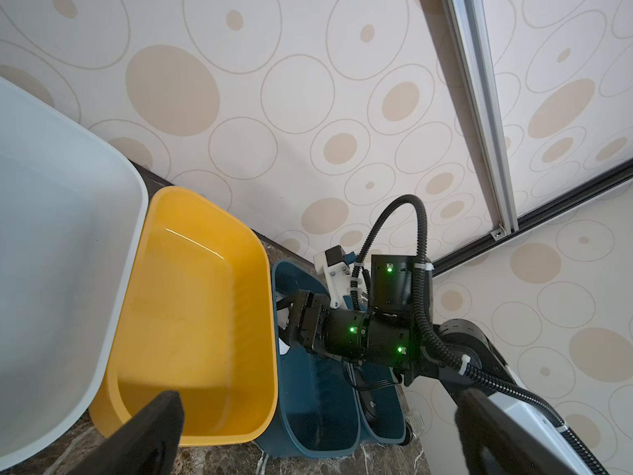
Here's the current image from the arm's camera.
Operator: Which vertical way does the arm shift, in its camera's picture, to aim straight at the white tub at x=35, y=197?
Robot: Up.
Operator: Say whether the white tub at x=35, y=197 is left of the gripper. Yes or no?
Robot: Yes.
